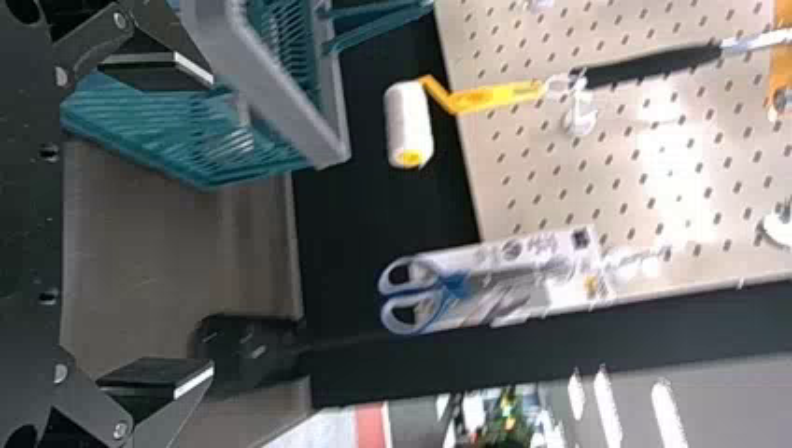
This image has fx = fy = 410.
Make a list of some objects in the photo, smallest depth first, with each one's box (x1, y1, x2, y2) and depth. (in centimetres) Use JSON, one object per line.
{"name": "blue scissors", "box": [379, 258, 573, 334], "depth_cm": 38.2}
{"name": "white paint roller", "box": [385, 80, 433, 170], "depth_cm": 39.1}
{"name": "beige pegboard", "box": [435, 0, 792, 297], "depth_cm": 44.0}

